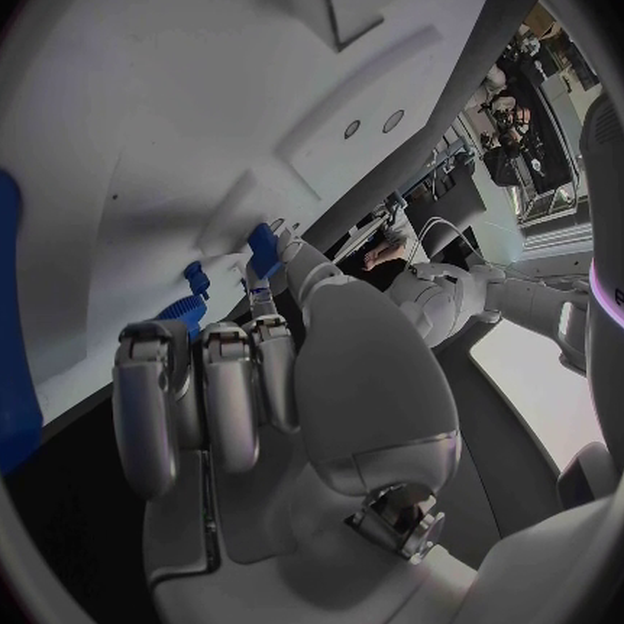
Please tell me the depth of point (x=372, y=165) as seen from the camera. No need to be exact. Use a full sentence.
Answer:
The z-distance from the camera to point (x=372, y=165) is 190 millimetres.
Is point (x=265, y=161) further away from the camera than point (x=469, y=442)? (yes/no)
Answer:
no
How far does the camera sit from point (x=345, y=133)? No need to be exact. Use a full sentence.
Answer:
In this image, the depth of point (x=345, y=133) is roughly 98 millimetres.
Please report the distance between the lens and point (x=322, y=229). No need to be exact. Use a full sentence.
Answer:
Seen from the camera, point (x=322, y=229) lies at a depth of 338 millimetres.
